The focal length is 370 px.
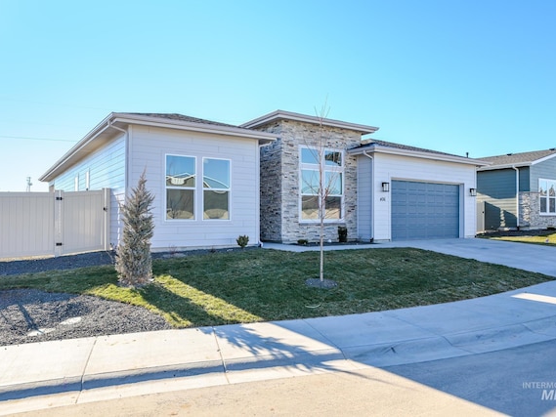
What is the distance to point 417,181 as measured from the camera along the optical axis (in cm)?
1601

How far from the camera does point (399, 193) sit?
50.4 ft

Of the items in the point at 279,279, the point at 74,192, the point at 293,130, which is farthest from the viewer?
the point at 293,130

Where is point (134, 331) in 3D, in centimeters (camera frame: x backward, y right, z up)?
(-504, -193, -165)

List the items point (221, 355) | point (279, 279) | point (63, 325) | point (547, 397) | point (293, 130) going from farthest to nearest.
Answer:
point (293, 130) > point (279, 279) > point (63, 325) > point (221, 355) > point (547, 397)

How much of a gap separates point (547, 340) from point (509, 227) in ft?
66.8

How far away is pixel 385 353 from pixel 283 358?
1.30m

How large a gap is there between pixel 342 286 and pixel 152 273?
4.01m

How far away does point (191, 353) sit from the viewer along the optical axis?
427 centimetres

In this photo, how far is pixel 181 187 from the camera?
11.0 meters

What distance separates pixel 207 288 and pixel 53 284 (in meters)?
2.90

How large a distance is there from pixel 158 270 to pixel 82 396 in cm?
495

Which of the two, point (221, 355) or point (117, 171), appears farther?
point (117, 171)

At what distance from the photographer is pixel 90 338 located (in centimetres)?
479

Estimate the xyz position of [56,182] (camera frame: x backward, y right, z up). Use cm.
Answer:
(-2375, -1403, 167)

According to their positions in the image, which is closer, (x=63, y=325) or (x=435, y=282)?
(x=63, y=325)

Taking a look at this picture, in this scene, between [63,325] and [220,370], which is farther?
[63,325]

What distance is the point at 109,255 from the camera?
978cm

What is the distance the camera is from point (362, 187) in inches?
588

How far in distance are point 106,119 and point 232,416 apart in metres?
9.41

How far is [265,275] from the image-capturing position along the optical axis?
7904mm

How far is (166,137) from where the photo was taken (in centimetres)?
1074

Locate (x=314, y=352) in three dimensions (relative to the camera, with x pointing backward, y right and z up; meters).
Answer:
(-4.40, 0.43, -1.69)
